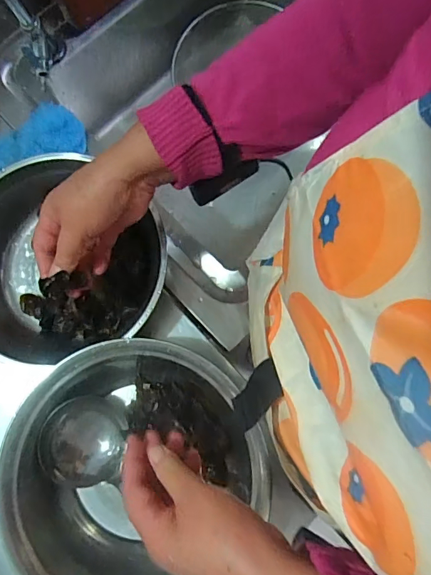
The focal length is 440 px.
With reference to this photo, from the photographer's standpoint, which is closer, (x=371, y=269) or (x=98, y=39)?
(x=371, y=269)

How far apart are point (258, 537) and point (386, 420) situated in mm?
142

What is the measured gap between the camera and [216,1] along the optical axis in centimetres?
76.8

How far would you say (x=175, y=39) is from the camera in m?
0.79

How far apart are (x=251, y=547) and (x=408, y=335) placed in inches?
7.40

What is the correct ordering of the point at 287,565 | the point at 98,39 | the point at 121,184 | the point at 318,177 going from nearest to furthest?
the point at 318,177 → the point at 287,565 → the point at 121,184 → the point at 98,39

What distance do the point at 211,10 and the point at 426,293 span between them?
0.78 meters

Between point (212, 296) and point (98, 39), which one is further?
point (98, 39)

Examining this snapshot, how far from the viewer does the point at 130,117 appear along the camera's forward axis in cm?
83.7

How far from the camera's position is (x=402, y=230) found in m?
0.20

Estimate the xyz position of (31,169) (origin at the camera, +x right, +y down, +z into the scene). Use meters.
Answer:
(-0.220, -0.141, 0.502)

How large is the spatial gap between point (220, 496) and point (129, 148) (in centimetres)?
27.3

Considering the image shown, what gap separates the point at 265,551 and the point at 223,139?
11.70 inches

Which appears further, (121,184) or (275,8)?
(275,8)

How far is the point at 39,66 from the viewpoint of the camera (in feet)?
1.86

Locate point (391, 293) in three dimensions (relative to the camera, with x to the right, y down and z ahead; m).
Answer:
(0.076, 0.002, 0.196)

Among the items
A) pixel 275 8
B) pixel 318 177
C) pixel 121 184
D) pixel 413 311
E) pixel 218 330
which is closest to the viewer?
pixel 413 311

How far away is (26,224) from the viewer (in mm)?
546

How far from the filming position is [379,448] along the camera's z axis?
22.6 cm

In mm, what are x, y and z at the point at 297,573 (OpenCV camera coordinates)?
(50, 177, 288)

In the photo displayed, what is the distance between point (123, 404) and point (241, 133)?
0.35 metres

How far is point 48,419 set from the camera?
0.48 meters

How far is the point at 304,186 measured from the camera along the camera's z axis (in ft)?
0.82
